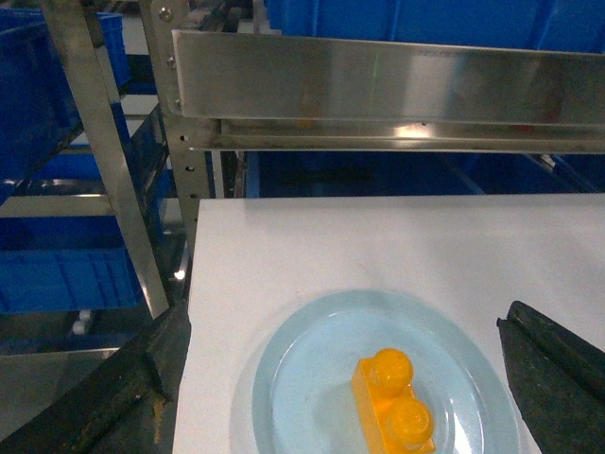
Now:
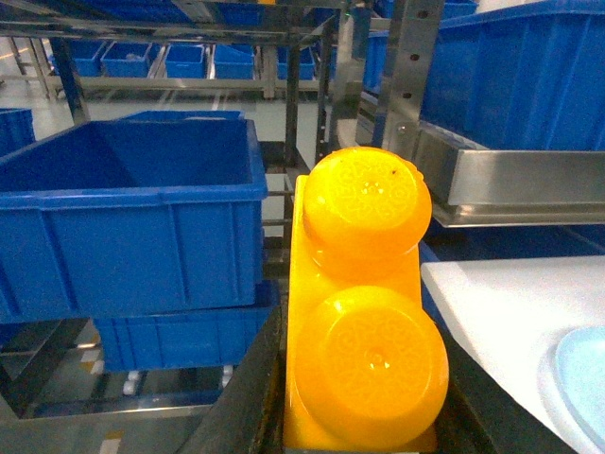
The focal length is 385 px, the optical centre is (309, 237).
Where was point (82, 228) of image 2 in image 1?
out of view
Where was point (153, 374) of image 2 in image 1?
[6, 317]
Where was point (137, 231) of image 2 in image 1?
out of view
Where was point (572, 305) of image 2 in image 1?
[383, 260]
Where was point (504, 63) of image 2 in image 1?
out of view
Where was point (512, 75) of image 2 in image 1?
out of view
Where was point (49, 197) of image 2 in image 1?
out of view
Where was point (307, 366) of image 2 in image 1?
moved
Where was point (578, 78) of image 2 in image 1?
out of view
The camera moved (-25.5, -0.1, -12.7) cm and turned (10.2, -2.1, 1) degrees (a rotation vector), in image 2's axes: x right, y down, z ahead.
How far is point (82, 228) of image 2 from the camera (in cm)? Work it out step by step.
Match in image 1: out of view, so can't triangulate
Estimated depth ≈ 40.6 cm
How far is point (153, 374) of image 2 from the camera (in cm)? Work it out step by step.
Match in image 1: (6, 317)
Lens distortion: small
Corrected for the turn = (6, 317) rotated by (-10.2, 2.1, -1) degrees = (14, 394)
Parallax in x = 14 - 153 = -139 px
Pixels from centre = 14 - 309 = -295 px
Depth = (focal length × move right - pixels from centre × move ahead) / parallax = (385 × (-25.5) - (-295) × (-12.7)) / (-139) = (-9817.5 - 3746.5) / (-139) = -13564 / (-139) = 97.6 cm
